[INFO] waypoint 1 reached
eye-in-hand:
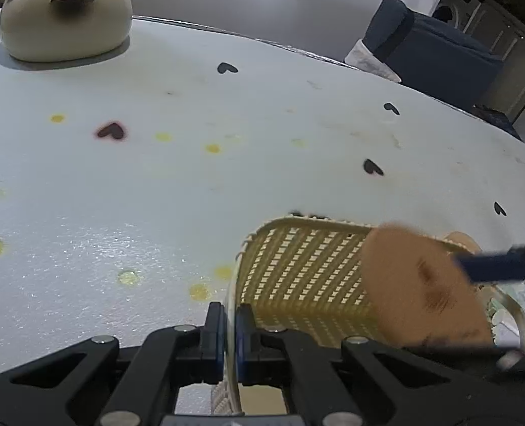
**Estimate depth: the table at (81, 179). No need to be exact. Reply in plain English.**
The distance from the camera to the table at (81, 179) is 295 millimeters.

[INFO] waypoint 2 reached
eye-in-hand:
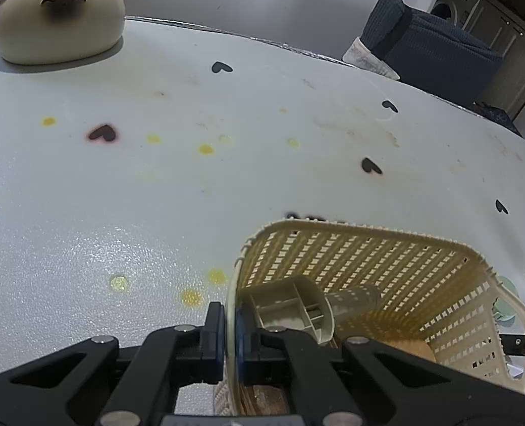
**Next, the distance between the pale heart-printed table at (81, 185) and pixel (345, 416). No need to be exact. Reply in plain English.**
The distance of the pale heart-printed table at (81, 185) from pixel (345, 416) is about 290 millimeters.

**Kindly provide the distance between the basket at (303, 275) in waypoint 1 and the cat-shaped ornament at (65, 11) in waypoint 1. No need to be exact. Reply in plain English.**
The vector from the basket at (303, 275) in waypoint 1 to the cat-shaped ornament at (65, 11) in waypoint 1 has a length of 382 millimeters.

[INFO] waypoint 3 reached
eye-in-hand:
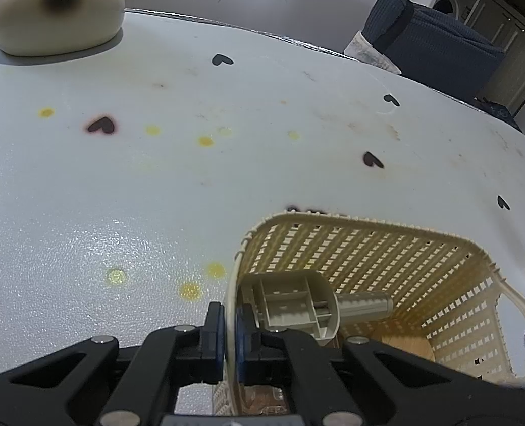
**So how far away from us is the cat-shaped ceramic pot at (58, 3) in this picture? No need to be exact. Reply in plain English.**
Looking through the camera, the cat-shaped ceramic pot at (58, 3) is about 327 millimeters away.

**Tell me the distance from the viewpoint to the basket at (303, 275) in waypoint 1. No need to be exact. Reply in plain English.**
The estimated depth of the basket at (303, 275) in waypoint 1 from the camera is 237 millimeters.

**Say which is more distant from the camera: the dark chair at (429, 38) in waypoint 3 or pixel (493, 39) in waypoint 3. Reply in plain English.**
In terms of distance to the camera, between the dark chair at (429, 38) in waypoint 3 and pixel (493, 39) in waypoint 3 the larger belongs to pixel (493, 39) in waypoint 3.

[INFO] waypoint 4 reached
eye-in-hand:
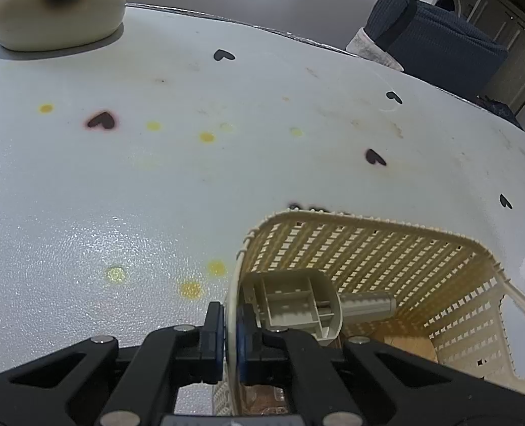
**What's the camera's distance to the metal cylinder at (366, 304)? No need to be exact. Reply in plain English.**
The camera is separated from the metal cylinder at (366, 304) by 226 millimeters.

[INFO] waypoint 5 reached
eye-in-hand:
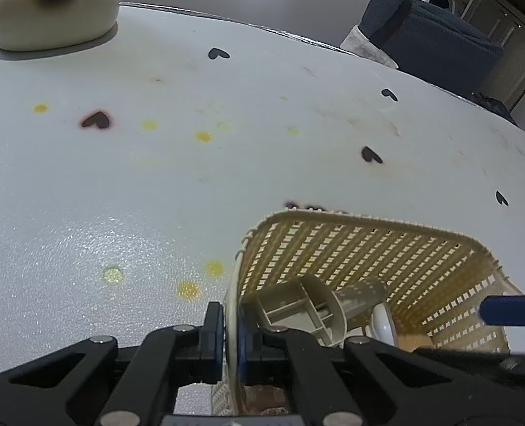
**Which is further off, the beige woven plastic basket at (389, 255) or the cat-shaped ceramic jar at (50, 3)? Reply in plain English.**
Given the beige woven plastic basket at (389, 255) and the cat-shaped ceramic jar at (50, 3), the farther one from the lens is the cat-shaped ceramic jar.

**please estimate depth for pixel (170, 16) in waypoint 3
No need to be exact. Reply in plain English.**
The distance from the camera to pixel (170, 16) in waypoint 3 comes out to 504 millimeters.

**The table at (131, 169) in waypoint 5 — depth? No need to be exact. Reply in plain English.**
Along the camera's viewing axis, the table at (131, 169) in waypoint 5 is 298 millimeters out.

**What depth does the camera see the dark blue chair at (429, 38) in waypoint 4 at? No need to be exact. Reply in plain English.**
The camera sees the dark blue chair at (429, 38) in waypoint 4 at a depth of 723 millimeters.

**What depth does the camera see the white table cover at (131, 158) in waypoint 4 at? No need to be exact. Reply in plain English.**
Looking through the camera, the white table cover at (131, 158) in waypoint 4 is about 306 millimeters away.

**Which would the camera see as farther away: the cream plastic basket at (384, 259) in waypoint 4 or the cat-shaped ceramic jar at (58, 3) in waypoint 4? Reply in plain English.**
Out of the cream plastic basket at (384, 259) in waypoint 4 and the cat-shaped ceramic jar at (58, 3) in waypoint 4, the one further from the camera is the cat-shaped ceramic jar.

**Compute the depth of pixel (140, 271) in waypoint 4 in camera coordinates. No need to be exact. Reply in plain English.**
The scene depth at pixel (140, 271) in waypoint 4 is 249 millimeters.

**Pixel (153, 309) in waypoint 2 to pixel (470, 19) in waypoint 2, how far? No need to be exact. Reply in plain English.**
A string stretched from pixel (153, 309) in waypoint 2 to pixel (470, 19) in waypoint 2 would measure 2928 millimeters.

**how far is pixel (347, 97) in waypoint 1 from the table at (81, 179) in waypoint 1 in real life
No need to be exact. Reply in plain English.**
The real-world distance between the table at (81, 179) in waypoint 1 and pixel (347, 97) in waypoint 1 is approximately 382 millimeters.

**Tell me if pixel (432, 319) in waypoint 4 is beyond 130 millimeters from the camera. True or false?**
true

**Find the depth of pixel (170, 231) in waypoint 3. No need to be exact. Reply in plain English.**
The estimated depth of pixel (170, 231) in waypoint 3 from the camera is 281 millimeters.

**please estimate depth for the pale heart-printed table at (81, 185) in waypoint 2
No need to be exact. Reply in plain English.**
The pale heart-printed table at (81, 185) in waypoint 2 sits 290 millimeters from the camera.

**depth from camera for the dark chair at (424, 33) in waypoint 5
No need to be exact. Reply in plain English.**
The dark chair at (424, 33) in waypoint 5 has a depth from the camera of 720 millimeters.

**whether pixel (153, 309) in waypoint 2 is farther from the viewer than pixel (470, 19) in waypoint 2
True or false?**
false

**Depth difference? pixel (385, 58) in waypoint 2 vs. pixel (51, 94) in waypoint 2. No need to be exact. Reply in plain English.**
Along the optical axis, pixel (385, 58) in waypoint 2 is offset behind pixel (51, 94) in waypoint 2 by 430 millimeters.

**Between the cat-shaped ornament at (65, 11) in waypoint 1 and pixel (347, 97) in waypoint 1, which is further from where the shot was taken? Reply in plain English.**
Between pixel (347, 97) in waypoint 1 and the cat-shaped ornament at (65, 11) in waypoint 1, the more distant from the lens is pixel (347, 97) in waypoint 1.

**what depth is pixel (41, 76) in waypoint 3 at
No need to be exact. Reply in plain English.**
Seen from the camera, pixel (41, 76) in waypoint 3 lies at a depth of 349 millimeters.

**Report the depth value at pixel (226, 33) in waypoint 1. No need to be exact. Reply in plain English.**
Judging by eye, pixel (226, 33) in waypoint 1 is 544 millimeters from the camera.

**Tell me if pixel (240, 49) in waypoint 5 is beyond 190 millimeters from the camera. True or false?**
true

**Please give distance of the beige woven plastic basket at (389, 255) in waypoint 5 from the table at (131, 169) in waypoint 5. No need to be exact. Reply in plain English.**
The straight-line distance between the beige woven plastic basket at (389, 255) in waypoint 5 and the table at (131, 169) in waypoint 5 is 210 millimeters.

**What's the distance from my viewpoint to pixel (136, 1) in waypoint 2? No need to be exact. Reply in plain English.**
The depth of pixel (136, 1) in waypoint 2 is 1037 millimeters.

